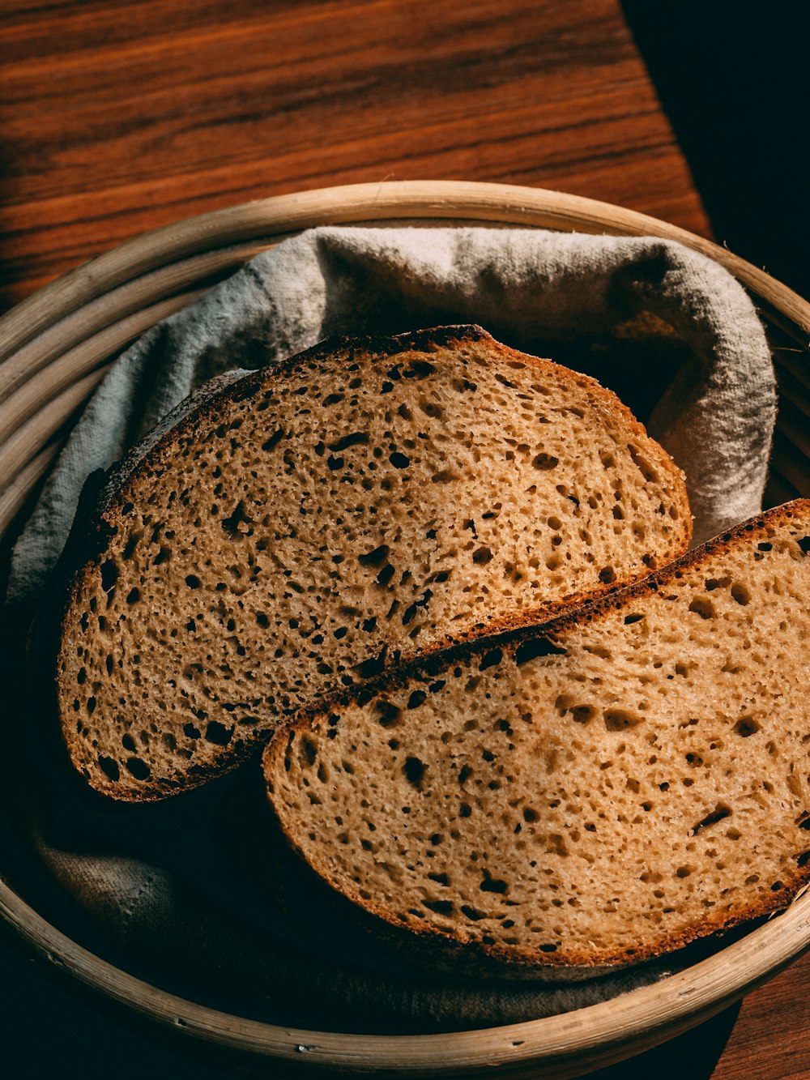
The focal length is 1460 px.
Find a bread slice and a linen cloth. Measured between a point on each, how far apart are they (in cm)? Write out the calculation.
Bread slice: pixel (343, 539), depth ≈ 36.8 cm
Linen cloth: pixel (266, 322), depth ≈ 40.1 cm
Difference in the image plane ≈ 6.4 cm
Depth difference = 40.1 − 36.8 = 3.3 cm
Straight-line distance = √(difference in the image plane² + depth difference²) = √(6.4² + 3.3²) = 7.2 cm
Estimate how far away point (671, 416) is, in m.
0.406
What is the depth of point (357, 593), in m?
0.366
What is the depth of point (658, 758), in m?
0.352
